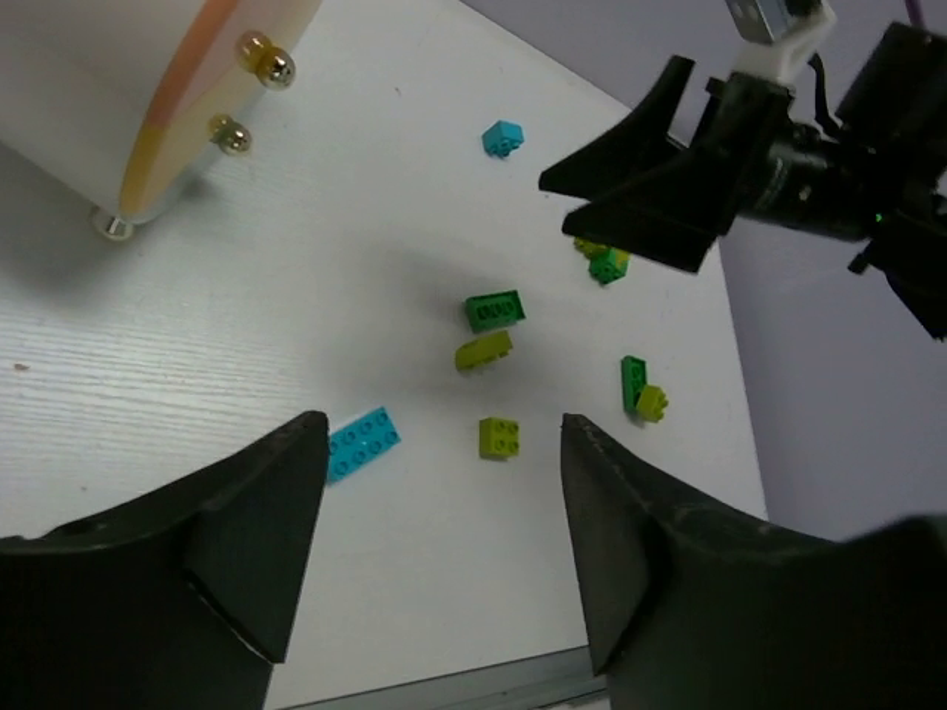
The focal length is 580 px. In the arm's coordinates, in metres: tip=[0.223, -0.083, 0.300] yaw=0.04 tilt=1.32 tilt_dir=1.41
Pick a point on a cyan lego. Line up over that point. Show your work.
Cyan lego: pixel (357, 444)
Going straight down, the gripper lands at: (169, 516)
Error right in the picture ≈ 0.116 m
Error up in the picture ≈ 0.059 m
Picture right, in the arm's axes = (cos(yaw), sin(yaw)) = (cos(0.04), sin(0.04)) = (0.999, 0.040)
Picture up, in the arm's axes = (-sin(yaw), cos(yaw)) = (-0.040, 0.999)
Move = error right * picture right + error up * picture up = 0.116 * (0.999, 0.040) + 0.059 * (-0.040, 0.999) = (0.114, 0.064) m
Target = tip + move = (0.223, -0.083) + (0.114, 0.064) = (0.337, -0.019) m
Length of the move = sqrt(0.114^2 + 0.064^2) = 0.131 m
Lined up to begin with (within 0.02 m)? 0.131 >= 0.02, so no
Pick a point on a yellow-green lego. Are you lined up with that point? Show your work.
Yellow-green lego: pixel (494, 346)
Going straight down, the gripper lands at: (169, 516)
Error right in the picture ≈ 0.237 m
Error up in the picture ≈ 0.164 m
Picture right, in the arm's axes = (cos(yaw), sin(yaw)) = (cos(0.04), sin(0.04)) = (0.999, 0.040)
Picture up, in the arm's axes = (-sin(yaw), cos(yaw)) = (-0.040, 0.999)
Move = error right * picture right + error up * picture up = 0.237 * (0.999, 0.040) + 0.164 * (-0.040, 0.999) = (0.230, 0.173) m
Target = tip + move = (0.223, -0.083) + (0.230, 0.173) = (0.453, 0.090) m
Length of the move = sqrt(0.230^2 + 0.173^2) = 0.288 m
Lined up (within 0.02 m)? 0.288 >= 0.02, so no
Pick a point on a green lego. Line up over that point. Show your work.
Green lego: pixel (491, 311)
Going straight down, the gripper lands at: (169, 516)
Error right in the picture ≈ 0.248 m
Error up in the picture ≈ 0.209 m
Picture right, in the arm's axes = (cos(yaw), sin(yaw)) = (cos(0.04), sin(0.04)) = (0.999, 0.040)
Picture up, in the arm's axes = (-sin(yaw), cos(yaw)) = (-0.040, 0.999)
Move = error right * picture right + error up * picture up = 0.248 * (0.999, 0.040) + 0.209 * (-0.040, 0.999) = (0.239, 0.219) m
Target = tip + move = (0.223, -0.083) + (0.239, 0.219) = (0.462, 0.136) m
Length of the move = sqrt(0.239^2 + 0.219^2) = 0.324 m
Lined up to begin with (within 0.02 m)? 0.324 >= 0.02, so no
